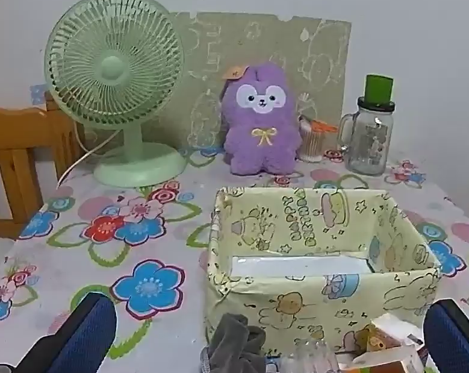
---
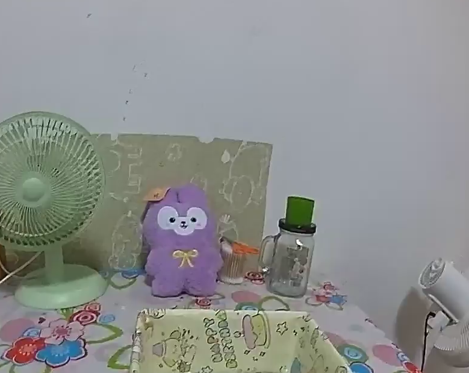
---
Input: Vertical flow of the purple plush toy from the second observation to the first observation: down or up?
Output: Up.
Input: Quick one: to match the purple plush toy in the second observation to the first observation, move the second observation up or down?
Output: Up.
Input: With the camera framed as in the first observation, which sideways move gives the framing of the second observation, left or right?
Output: Right.
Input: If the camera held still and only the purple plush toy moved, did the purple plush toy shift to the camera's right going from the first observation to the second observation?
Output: No.
